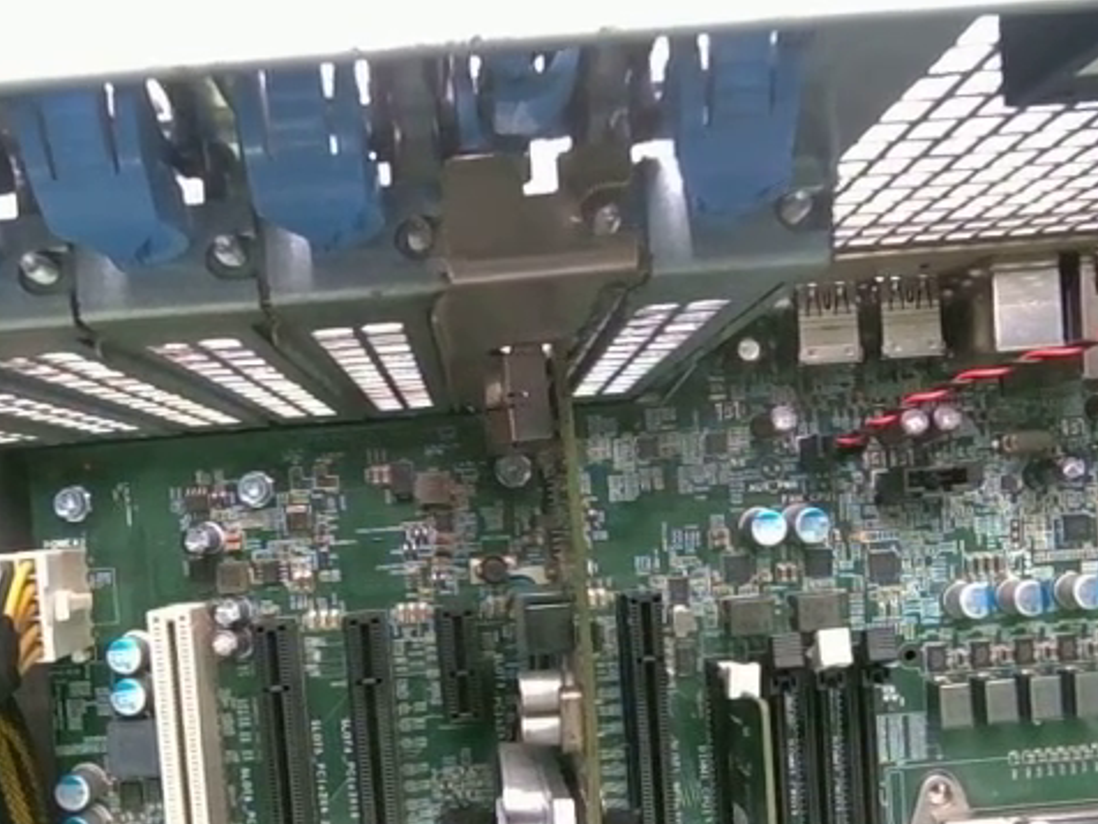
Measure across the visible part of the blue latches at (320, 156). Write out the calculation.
Physical size: about 1.1 cm
Opposite edges: (247, 167), (368, 150)
Size in pixels = sqrt((368 - 247)^2 + (167 - 150)^2) = 122 px
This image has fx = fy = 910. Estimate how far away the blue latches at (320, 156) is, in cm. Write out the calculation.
Distance = focal length * physical size / size in pixels = 910 * 1.1 / 122 = 8.2 cm
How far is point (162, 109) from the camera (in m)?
0.09
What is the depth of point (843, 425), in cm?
20.8
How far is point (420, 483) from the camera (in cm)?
20.6
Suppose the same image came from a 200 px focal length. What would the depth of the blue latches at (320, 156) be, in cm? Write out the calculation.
Distance = focal length * physical size / size in pixels = 200 * 1.1 / 122 = 1.8 cm
